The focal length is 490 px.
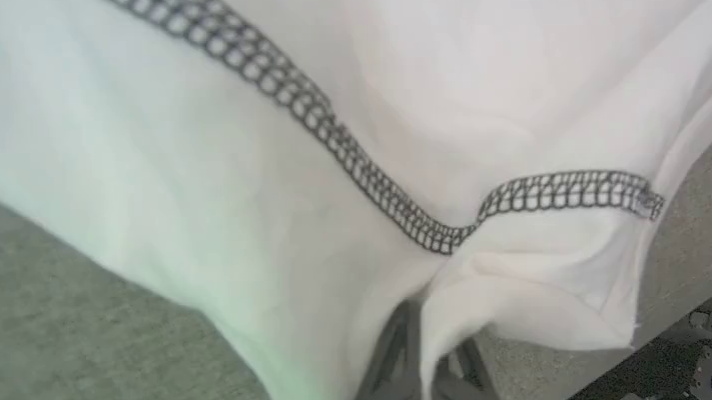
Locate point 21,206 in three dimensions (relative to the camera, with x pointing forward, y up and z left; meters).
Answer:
(0.086, -0.001, 0.052)

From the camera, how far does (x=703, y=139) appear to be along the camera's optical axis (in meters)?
0.141

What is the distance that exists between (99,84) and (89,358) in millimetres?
44

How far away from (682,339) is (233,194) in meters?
0.432

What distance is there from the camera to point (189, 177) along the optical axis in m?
0.086

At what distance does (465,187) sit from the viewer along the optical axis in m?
0.121

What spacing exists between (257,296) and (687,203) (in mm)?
150

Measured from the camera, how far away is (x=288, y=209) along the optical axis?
9.4 centimetres

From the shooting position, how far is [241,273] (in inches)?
3.55

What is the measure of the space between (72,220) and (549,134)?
0.342 feet

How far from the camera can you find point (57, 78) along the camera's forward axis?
8.4 cm

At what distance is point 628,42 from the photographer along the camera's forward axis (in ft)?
0.443

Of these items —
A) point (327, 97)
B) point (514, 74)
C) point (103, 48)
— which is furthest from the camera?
point (514, 74)

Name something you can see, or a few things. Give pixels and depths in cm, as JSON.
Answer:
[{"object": "shirt", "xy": [447, 48], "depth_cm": 12.0}]

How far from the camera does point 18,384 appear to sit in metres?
0.084

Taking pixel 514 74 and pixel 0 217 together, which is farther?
pixel 514 74

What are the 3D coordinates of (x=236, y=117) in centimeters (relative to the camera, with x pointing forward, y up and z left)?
(8.8, 1.4, 1.9)

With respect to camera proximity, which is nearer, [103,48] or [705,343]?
[103,48]
